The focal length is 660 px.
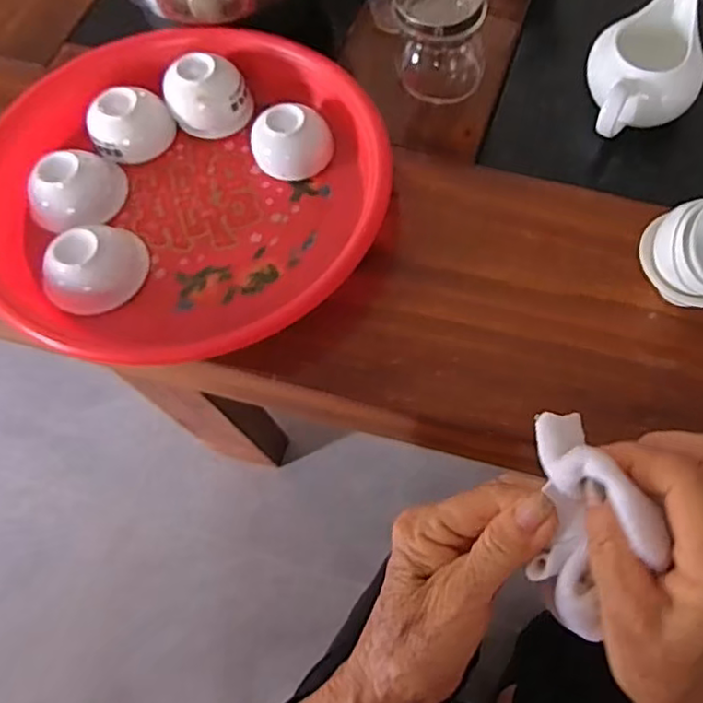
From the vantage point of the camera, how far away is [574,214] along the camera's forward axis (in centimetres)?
42.9

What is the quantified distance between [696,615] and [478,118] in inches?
14.82

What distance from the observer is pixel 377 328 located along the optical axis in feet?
1.360

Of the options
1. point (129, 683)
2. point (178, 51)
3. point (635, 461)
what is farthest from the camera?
point (129, 683)

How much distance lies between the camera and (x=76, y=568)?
1.129 metres

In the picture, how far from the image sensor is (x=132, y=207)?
48.4 centimetres

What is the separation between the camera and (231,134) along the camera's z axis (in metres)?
0.504

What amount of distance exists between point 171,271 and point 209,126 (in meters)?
0.115

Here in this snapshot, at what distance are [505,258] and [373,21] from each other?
0.235 m

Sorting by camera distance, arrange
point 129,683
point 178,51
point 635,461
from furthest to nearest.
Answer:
point 129,683, point 178,51, point 635,461

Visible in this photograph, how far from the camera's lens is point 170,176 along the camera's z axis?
0.493 metres

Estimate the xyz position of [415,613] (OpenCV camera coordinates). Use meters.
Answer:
(0.029, 0.108, 0.264)

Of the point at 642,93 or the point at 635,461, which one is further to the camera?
the point at 642,93

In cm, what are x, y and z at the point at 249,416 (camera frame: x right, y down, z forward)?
(-14.1, 10.7, 109.7)

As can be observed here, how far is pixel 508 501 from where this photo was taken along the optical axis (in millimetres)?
267

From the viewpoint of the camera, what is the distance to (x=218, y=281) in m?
0.446

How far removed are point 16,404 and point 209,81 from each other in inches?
38.27

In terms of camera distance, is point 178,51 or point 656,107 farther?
point 178,51

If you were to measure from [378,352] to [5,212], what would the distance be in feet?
0.837

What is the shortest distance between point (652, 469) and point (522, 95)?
356 millimetres

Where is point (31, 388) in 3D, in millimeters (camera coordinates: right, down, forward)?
(-521, 71, 1290)

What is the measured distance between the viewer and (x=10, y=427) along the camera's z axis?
4.193 feet

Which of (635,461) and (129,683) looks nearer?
(635,461)
